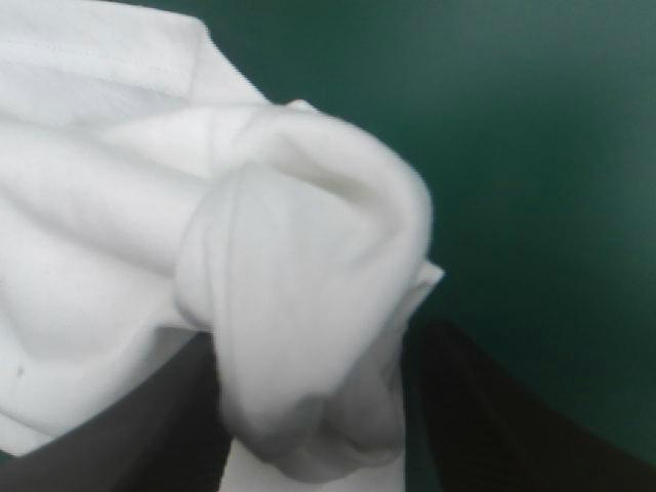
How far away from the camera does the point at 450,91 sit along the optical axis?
112 millimetres

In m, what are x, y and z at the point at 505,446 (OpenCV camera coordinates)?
(0.025, 0.032, 0.072)

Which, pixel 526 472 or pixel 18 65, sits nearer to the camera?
pixel 526 472

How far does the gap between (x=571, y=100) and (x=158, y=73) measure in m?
0.098

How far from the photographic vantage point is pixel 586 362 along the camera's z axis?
112 millimetres

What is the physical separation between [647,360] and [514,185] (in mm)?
46

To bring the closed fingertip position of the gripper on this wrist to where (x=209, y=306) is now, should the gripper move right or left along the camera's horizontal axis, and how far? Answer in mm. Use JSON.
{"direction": "left", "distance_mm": 25}

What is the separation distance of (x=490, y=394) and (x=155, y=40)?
0.369 ft

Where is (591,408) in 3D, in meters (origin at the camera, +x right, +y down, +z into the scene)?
(0.059, 0.041, 0.114)

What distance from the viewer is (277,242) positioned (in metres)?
0.102

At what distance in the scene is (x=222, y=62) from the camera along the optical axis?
0.124m

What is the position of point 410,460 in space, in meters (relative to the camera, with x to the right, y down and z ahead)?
(0.022, 0.063, 0.134)

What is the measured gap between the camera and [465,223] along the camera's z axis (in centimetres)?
11.6

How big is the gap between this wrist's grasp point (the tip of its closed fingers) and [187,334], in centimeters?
3.6

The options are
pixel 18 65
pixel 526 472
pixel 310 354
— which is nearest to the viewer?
pixel 526 472

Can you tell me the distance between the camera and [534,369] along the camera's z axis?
0.383 ft

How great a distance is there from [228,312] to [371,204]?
36 mm

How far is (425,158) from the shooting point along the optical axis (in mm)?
116

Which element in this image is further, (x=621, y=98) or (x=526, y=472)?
(x=621, y=98)

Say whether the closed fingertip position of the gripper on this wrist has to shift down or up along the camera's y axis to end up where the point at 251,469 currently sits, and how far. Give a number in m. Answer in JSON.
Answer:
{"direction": "down", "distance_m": 0.032}

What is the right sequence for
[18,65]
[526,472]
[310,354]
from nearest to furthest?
[526,472] → [310,354] → [18,65]

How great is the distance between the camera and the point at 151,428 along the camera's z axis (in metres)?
0.074

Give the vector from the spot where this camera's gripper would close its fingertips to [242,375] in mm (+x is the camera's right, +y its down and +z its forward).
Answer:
(-18, -2, -23)

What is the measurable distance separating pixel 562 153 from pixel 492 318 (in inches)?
1.57

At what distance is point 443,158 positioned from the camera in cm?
11.5

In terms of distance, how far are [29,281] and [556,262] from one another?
12.4 centimetres
